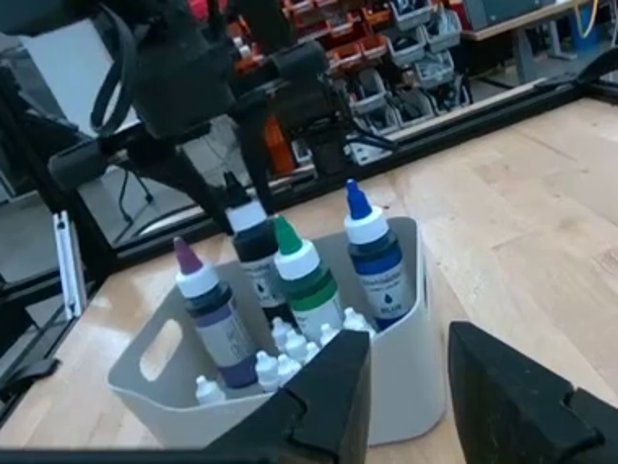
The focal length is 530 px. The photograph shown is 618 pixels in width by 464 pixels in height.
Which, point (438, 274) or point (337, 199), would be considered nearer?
point (438, 274)

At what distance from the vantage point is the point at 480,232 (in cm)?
47.2

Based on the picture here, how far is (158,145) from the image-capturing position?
335 millimetres

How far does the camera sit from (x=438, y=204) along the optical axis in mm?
567

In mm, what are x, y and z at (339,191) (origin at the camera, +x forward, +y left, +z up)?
(729, -43, 56)

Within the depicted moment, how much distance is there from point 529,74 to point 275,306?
2.15 metres

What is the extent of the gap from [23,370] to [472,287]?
1.577 feet

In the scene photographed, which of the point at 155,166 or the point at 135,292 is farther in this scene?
the point at 135,292

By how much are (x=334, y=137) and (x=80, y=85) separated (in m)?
4.10

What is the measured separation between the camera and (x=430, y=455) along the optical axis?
270 millimetres

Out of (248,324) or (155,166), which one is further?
(248,324)

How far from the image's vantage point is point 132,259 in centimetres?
78.0

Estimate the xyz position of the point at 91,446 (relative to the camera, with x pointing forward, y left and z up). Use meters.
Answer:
(0.415, 0.166, -0.166)

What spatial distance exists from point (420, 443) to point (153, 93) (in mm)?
237

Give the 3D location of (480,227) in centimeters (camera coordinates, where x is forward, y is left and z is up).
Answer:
(47.8, -16.0, 0.5)

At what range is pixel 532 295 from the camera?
0.36 m

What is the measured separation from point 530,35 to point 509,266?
222.6 centimetres

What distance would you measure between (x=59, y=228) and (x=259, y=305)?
438 millimetres

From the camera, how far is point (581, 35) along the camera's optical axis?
7.367ft

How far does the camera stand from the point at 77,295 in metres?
0.69

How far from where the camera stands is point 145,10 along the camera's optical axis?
0.968ft

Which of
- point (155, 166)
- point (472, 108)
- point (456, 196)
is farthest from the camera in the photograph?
point (472, 108)

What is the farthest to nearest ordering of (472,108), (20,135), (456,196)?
(472,108) → (20,135) → (456,196)
